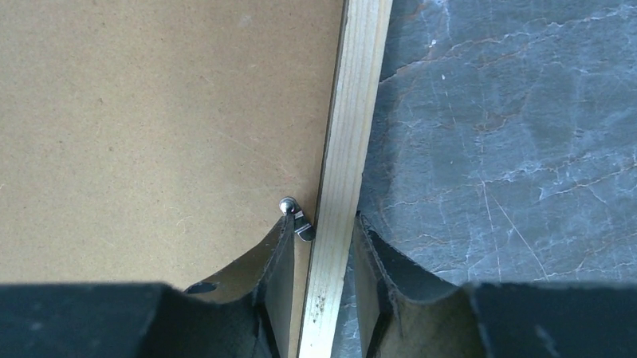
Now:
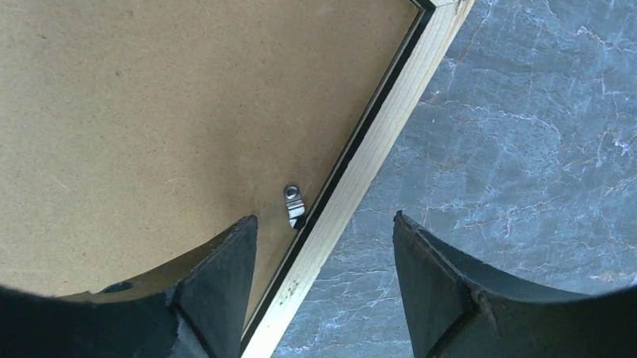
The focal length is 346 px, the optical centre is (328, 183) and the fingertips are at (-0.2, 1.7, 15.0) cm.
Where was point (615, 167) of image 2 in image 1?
out of view
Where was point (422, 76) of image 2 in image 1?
[373, 37]
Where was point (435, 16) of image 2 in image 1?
out of view
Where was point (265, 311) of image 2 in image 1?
[302, 330]
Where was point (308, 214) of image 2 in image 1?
[314, 223]
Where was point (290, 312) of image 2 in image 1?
[329, 329]
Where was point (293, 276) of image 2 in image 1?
[316, 291]
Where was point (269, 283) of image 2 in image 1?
[304, 300]
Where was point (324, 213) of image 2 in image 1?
[321, 221]
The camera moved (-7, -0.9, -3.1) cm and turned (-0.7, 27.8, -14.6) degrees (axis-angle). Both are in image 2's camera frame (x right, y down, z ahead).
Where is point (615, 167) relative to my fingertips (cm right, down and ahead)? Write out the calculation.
In image 1: out of view, so can't triangulate
Depth by eye ≈ 25.3 cm
Right of the camera ≈ 21.3 cm
Down from the camera ≈ -1.2 cm
Offset = (right, down, depth) - fingertips = (21.3, -1.2, 25.3) - (-0.2, 1.7, 15.0) = (21.5, -2.9, 10.3) cm
If I closed now, would that point be between the fingertips? no
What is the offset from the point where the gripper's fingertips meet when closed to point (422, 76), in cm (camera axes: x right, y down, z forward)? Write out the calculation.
In image 1: (373, 37)
Lens distortion: small
Without the rotation = (373, 37) rotated by (0.7, -27.8, 14.6) degrees = (240, 22)
Shift in x = 240 - 422 = -182 px
Pixels from centre = 240 - 328 = -88 px
Depth = (focal length · move right - pixels from centre · move ahead) / shift = (346 · (-7) - (-88) · (-3.1)) / (-182) = (-2422 - 272.8) / (-182) = -2694.8 / (-182) = 14.8 cm
Right of the camera = (x - centre x) · depth / focal length = (422 - 328) · 14.8 / 346 = 4.0 cm
Down from the camera = (y - centre y) · depth / focal length = (76 - 183) · 14.8 / 346 = -4.6 cm
Offset = (right, down, depth) - fingertips = (4.0, -4.6, 14.8) - (-0.2, 1.7, 15.0) = (4.2, -6.3, -0.2) cm
If I closed now, would that point be between the fingertips? no
